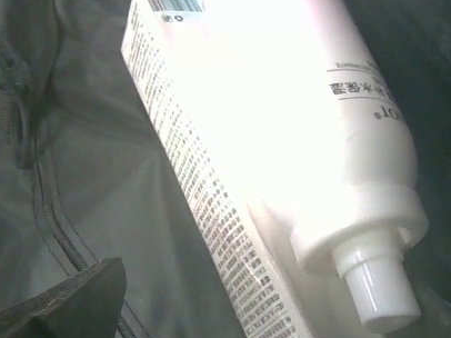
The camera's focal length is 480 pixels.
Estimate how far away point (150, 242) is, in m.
0.208
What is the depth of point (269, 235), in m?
0.137
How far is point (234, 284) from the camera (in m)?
0.152
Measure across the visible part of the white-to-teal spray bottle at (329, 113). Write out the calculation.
Real size ≈ 4.7 cm
Edge pixels: (237, 160), (386, 85)
Apparent size = √((386 - 237)² + (160 - 85)²) = 167 px
